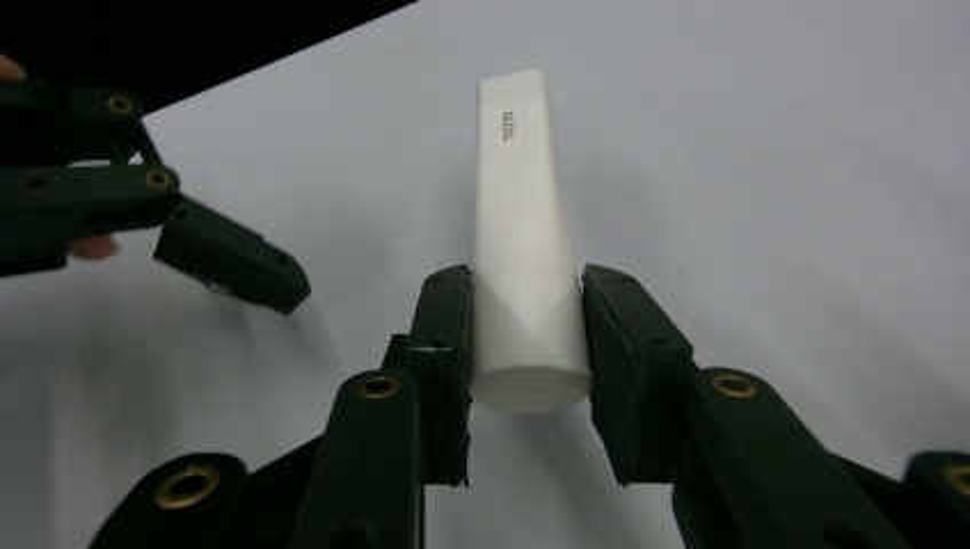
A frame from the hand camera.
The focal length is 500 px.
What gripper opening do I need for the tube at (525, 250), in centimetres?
Approximately 1.7cm
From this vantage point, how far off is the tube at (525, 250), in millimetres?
Approximately 87mm
